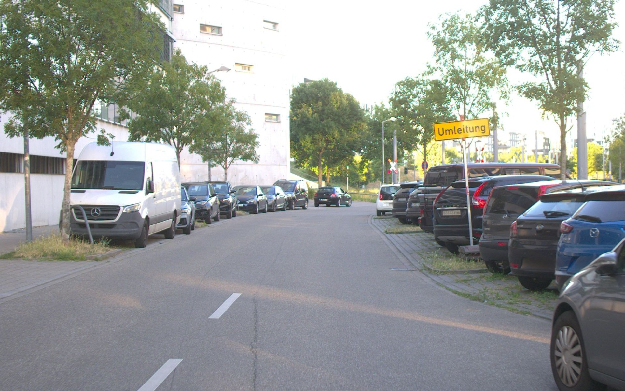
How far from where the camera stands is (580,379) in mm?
7704

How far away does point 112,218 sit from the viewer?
2554cm

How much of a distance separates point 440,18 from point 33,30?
56.4 feet

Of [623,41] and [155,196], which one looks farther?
[155,196]

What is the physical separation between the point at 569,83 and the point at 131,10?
28.8 feet

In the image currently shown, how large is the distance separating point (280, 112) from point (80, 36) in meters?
54.8

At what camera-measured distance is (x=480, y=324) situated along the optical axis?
1248 centimetres

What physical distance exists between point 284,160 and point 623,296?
69732 mm

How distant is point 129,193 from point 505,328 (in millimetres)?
15437

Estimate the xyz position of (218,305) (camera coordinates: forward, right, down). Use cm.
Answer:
(1422, -117, 144)

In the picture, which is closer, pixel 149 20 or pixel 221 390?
pixel 221 390

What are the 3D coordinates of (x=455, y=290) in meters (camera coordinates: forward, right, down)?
(16.82, 2.19, 1.48)

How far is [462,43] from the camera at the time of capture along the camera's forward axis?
35997mm

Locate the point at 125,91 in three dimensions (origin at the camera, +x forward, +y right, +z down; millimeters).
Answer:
(21767, -3614, -1933)

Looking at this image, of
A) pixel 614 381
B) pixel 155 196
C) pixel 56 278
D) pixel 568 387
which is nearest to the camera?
pixel 614 381

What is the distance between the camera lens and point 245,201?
56861mm

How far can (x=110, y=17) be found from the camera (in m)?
22.3

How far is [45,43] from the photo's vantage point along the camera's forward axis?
79.6 ft

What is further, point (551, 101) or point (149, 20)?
point (149, 20)

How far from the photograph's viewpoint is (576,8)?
73.4 feet

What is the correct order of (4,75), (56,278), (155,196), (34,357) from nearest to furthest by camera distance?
(34,357) → (56,278) → (4,75) → (155,196)

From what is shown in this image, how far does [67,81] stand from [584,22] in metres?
10.6

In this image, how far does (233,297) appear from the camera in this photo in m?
15.3
